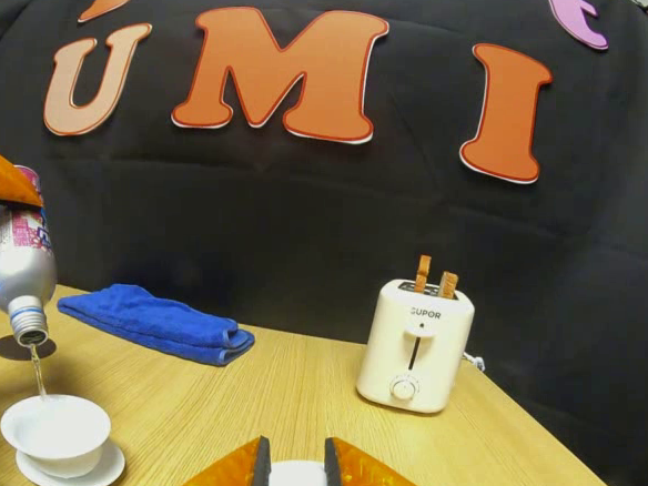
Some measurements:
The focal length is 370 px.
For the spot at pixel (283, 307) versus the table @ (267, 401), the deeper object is the spot at pixel (283, 307).
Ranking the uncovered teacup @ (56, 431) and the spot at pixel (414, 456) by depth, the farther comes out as the spot at pixel (414, 456).
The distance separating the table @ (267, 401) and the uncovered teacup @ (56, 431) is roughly 26.6cm.
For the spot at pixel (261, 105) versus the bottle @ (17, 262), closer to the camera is the bottle @ (17, 262).
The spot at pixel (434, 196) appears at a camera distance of 57.8cm.
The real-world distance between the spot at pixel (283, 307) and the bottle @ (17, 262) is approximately 50.3cm.
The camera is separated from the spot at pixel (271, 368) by 50.0cm.
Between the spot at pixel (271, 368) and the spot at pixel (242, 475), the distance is 42.0cm.
